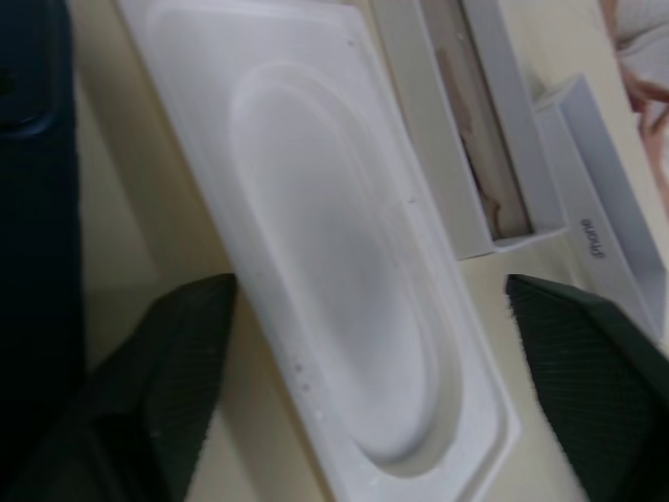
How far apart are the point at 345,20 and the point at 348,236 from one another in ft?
0.290

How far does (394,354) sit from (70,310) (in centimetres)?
9.4

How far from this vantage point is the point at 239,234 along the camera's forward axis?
3.98 inches

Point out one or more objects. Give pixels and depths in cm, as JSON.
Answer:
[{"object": "lid", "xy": [612, 235], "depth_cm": 27.0}]

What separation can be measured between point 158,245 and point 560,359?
8.9cm

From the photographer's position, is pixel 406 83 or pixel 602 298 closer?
pixel 602 298

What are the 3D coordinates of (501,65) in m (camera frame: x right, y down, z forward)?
(0.098, -0.111, 0.239)

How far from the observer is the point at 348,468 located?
103 millimetres

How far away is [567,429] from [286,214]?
0.276ft

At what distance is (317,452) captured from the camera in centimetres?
9.9

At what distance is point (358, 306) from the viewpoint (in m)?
0.130

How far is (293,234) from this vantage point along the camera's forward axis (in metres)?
0.119

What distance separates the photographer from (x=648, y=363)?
0.061 metres

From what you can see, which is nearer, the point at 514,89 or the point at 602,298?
the point at 602,298

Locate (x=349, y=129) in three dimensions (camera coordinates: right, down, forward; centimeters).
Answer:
(0.6, -4.5, 14.7)

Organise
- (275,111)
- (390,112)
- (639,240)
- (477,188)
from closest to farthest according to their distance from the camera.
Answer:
(275,111)
(390,112)
(477,188)
(639,240)

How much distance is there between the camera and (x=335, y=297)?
0.124 metres

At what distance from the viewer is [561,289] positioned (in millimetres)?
84
